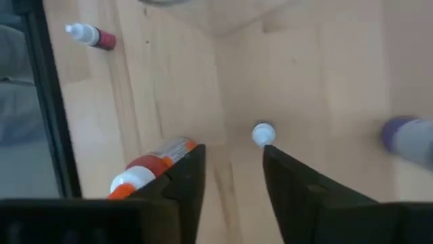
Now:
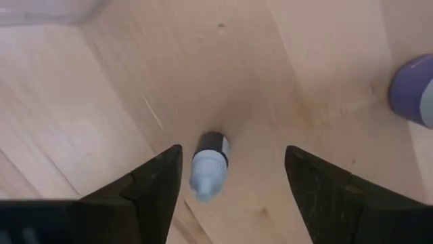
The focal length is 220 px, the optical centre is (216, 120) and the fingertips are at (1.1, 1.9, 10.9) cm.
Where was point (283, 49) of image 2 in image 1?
[324, 85]
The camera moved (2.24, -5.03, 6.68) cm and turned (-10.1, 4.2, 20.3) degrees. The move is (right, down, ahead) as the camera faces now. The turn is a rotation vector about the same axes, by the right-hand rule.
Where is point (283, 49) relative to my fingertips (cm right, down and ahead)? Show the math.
Match in image 1: (324, 85)
Lens distortion: small
With the camera's turn undone = (324, 85) rotated by (10.1, -4.2, -20.3) degrees = (285, 12)
Disparity in y = 12 - 49 = -37 px
Pixels from centre = 12 - 120 = -108 px
Depth = (focal length × move down - pixels from centre × move ahead) / disparity = (220 × (-5.03) - (-108) × 6.68) / (-37) = (-1106.6 - (-721.44)) / (-37) = -385.16 / (-37) = 10.4 cm
Right of the camera = (x - centre x) × depth / focal length = (283 - 216) × 10.4 / 220 = 3.2 cm
Down from the camera = (y - centre y) × depth / focal length = (49 - 120) × 10.4 / 220 = -3.4 cm
Offset = (right, down, depth) - fingertips = (3.2, -3.4, 10.4) - (1.1, 1.9, 10.9) = (2.1, -5.3, -0.5) cm
Between the fingers? no
